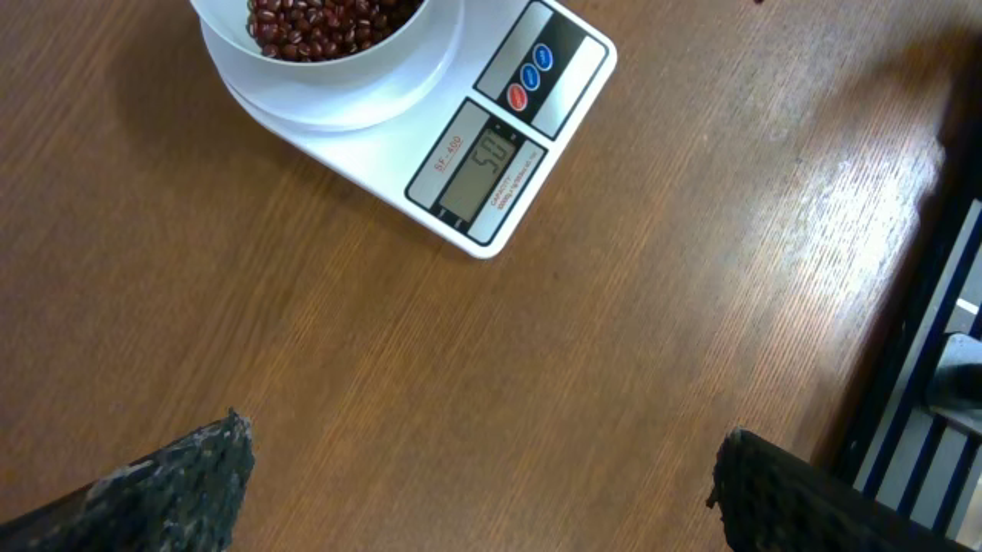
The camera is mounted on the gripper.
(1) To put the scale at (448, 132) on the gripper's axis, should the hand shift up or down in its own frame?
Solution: up
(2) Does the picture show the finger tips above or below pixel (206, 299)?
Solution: below
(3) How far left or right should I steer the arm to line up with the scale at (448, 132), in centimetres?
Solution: 2.4 centimetres to the left
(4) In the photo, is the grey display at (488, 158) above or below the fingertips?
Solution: above
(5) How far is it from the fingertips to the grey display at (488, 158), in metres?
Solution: around 0.211 metres
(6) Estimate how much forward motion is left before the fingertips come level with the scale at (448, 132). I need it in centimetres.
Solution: around 21.5 centimetres
